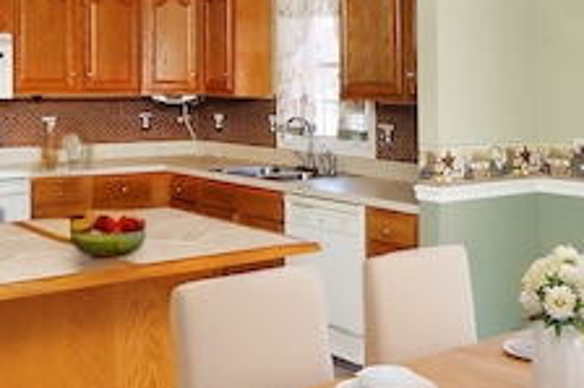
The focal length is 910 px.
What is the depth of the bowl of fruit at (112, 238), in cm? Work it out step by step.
Edge pixels: (69, 236), (145, 236)
Physical size ~ 22.3 cm
Size in the image = 145 - 69 = 76 px
Depth = focal length * physical size / size in the image = 910 * 22.3 / 76 = 267.0 cm
